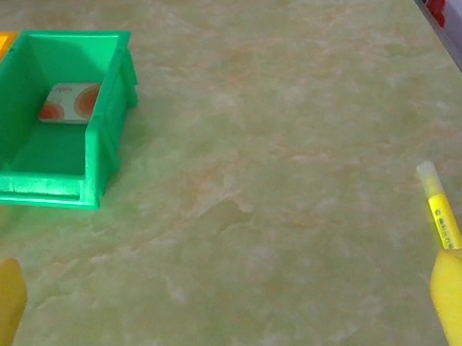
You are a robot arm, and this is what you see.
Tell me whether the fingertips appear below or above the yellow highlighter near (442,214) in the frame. below
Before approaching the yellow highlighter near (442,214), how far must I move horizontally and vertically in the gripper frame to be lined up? 18.5 centimetres to the right and 14.7 centimetres down
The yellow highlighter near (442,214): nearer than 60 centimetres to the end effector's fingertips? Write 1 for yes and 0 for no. 1
